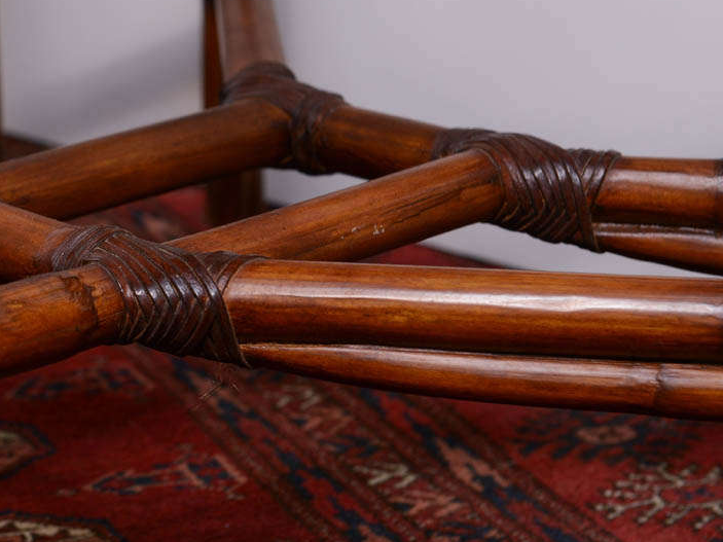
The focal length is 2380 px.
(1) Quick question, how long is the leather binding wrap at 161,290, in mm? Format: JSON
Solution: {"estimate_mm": 80}
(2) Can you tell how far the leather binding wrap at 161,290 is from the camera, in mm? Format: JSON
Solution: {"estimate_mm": 885}
